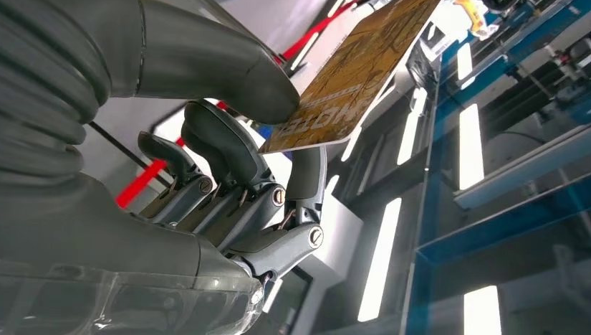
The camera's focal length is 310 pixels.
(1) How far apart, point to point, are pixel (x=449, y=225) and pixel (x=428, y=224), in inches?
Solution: 5.8 in
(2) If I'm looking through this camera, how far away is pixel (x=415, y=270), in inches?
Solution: 85.1 in
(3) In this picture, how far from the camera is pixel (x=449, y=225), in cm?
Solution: 232.6 cm
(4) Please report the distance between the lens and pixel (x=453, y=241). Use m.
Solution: 2.091 m
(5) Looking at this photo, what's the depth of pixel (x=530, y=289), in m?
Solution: 1.636 m
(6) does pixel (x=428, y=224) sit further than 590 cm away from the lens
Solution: no
